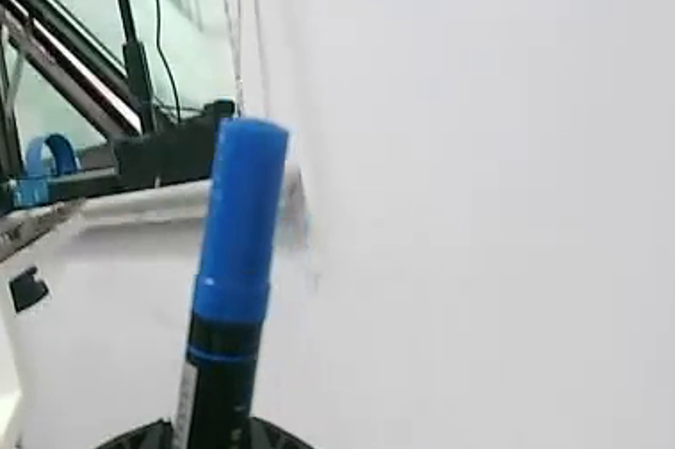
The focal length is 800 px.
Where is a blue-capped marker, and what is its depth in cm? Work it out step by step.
Location: (232, 282)
Edge pixels: (179, 407), (250, 416)
Span in the image = √((250 − 179)² + (416 − 407)²) = 72 px
Physical span ≈ 1.1 cm
Distance = focal length × physical span / span in the image = 800 × 1.1 / 72 = 12.2 cm
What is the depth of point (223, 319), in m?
0.12
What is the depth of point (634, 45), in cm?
42.2
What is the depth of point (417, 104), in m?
0.54
